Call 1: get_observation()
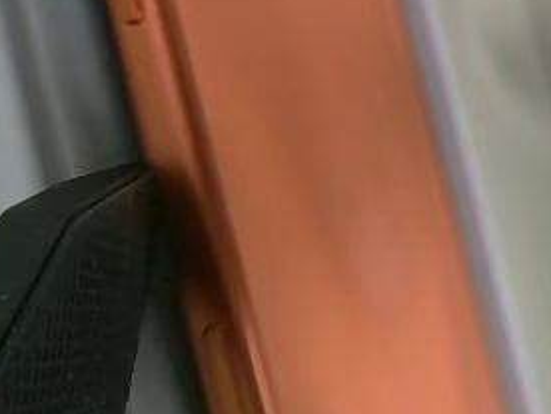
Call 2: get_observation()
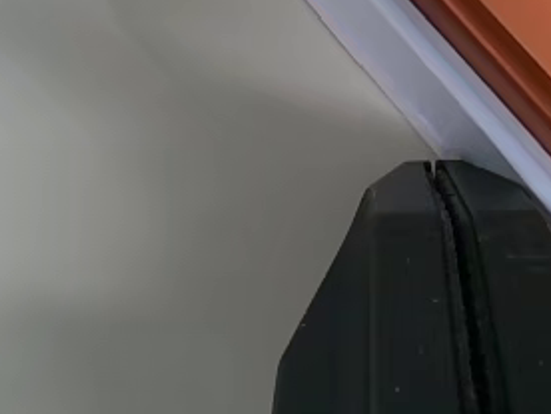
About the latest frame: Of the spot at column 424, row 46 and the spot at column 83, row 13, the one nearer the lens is the spot at column 424, row 46.
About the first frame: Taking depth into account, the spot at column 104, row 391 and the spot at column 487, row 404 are 8.1 cm apart.
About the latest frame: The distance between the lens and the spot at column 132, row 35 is 11.0 cm.
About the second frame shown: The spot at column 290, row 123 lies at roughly 10.6 cm from the camera.
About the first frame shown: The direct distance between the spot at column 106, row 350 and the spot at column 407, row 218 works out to 6.2 cm.
